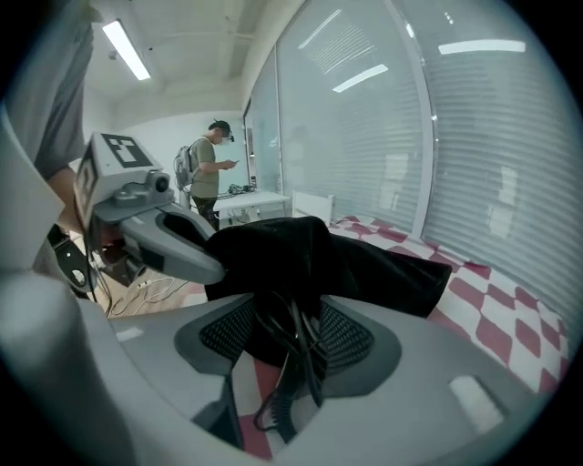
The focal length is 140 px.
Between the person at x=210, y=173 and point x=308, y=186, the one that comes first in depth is point x=308, y=186.
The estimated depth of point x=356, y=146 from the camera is 49.7 cm.
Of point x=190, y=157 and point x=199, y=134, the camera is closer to point x=190, y=157.
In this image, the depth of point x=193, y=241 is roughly 13.9 cm.
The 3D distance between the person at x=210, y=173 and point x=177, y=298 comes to 122.8 cm.
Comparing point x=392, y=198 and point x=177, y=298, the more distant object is point x=177, y=298.
